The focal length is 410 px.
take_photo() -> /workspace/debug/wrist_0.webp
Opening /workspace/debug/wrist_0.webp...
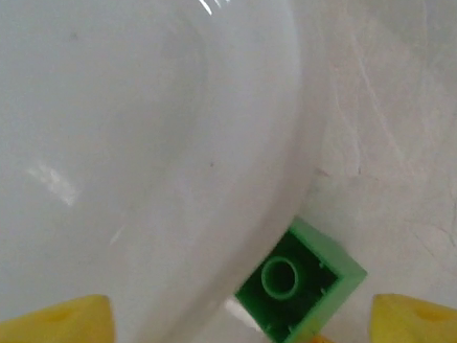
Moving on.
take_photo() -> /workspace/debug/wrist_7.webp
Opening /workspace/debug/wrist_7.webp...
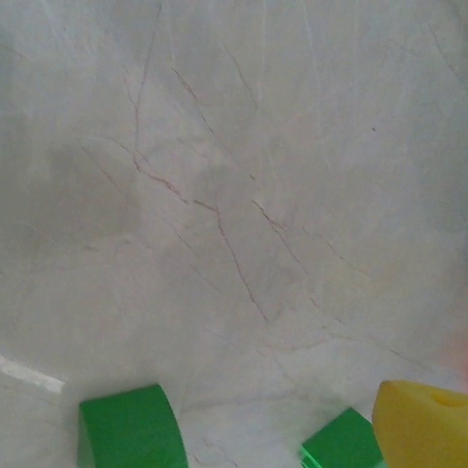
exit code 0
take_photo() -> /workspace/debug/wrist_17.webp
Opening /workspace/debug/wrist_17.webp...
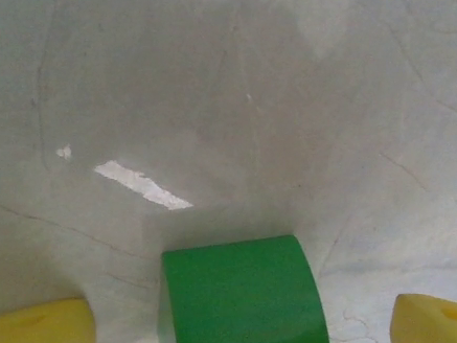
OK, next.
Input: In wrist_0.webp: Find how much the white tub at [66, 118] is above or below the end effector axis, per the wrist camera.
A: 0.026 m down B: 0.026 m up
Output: B
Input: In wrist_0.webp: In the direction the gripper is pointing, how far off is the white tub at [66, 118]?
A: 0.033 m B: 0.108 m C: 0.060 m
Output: C
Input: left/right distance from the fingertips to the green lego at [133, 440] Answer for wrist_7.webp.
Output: 0.015 m to the left
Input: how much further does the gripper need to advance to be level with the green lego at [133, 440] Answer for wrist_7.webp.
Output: 0.027 m
